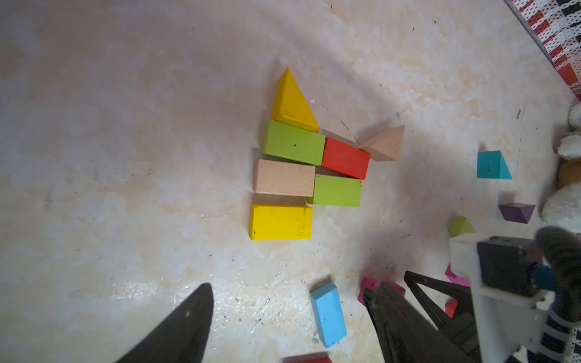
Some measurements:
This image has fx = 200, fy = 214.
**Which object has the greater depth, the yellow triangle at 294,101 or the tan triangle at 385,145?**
The tan triangle, it's more distant.

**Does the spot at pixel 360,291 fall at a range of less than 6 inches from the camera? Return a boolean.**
False

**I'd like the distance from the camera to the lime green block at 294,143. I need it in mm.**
Depth: 198 millimetres.

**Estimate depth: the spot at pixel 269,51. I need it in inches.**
About 7.9 inches from the camera.

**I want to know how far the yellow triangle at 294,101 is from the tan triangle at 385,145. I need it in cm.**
About 11.3 centimetres, straight-line.

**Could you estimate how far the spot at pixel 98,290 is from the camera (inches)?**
Roughly 6.1 inches.

